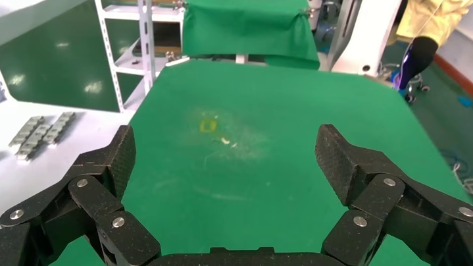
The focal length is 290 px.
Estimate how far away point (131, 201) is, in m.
0.430
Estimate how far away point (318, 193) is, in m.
0.451
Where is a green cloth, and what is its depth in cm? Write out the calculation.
Pixel: (251, 22)
Opposite edges: (186, 7), (307, 18)
Size in the image = √((307 − 186)² + (18 − 7)²) = 121 px
Real size ≈ 56.3 cm
Depth = focal length × real size ÷ size in the image = 290 × 56.3 ÷ 121 = 134.9 cm
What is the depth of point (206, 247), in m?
0.377
